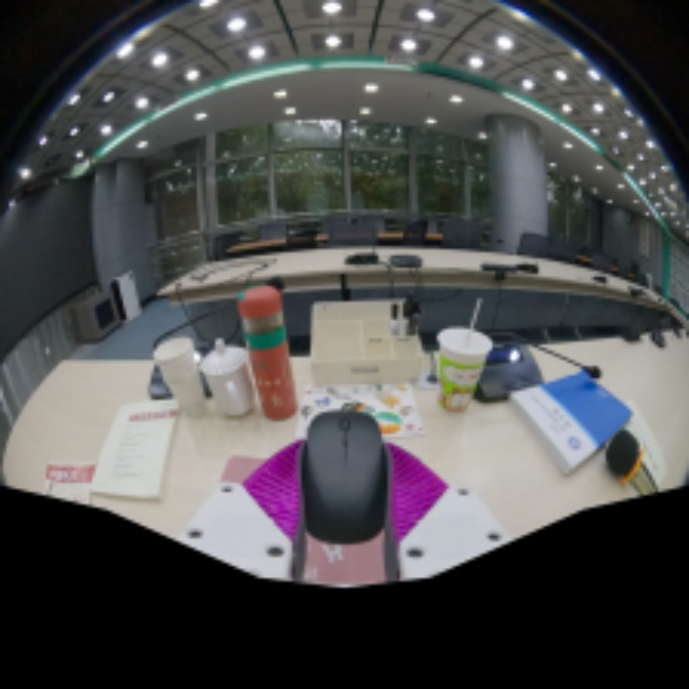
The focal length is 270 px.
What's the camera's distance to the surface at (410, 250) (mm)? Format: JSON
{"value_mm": 2161}

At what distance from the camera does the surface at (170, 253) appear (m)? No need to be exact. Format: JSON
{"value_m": 4.29}

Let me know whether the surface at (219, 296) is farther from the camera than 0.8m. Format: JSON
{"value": true}

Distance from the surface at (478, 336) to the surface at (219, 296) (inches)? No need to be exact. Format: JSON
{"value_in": 62}

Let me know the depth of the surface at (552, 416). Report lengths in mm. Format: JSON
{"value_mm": 364}

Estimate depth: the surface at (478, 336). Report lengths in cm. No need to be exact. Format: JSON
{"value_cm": 41}

